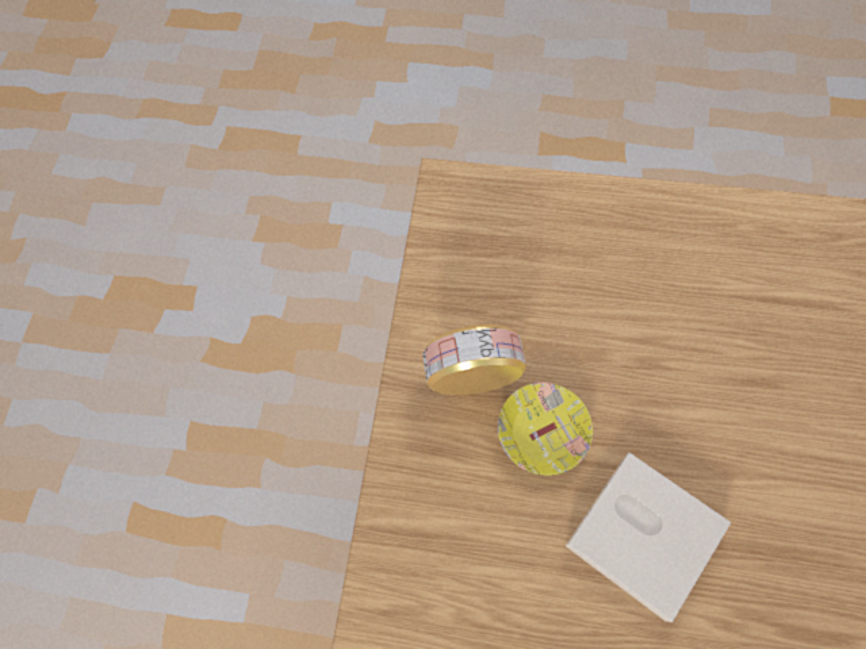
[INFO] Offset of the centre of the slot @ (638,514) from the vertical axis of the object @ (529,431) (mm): 102 millimeters
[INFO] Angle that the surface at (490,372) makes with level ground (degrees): 90°
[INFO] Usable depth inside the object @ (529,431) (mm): 13 millimeters
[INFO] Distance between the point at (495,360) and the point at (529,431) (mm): 93 millimeters
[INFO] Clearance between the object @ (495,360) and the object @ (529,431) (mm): 8 millimeters
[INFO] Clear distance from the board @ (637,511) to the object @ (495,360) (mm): 110 millimeters
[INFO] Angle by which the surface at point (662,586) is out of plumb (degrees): 90°
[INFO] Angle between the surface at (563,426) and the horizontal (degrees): 0°
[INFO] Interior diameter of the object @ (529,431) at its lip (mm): 79 millimeters
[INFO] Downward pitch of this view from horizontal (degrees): 68°
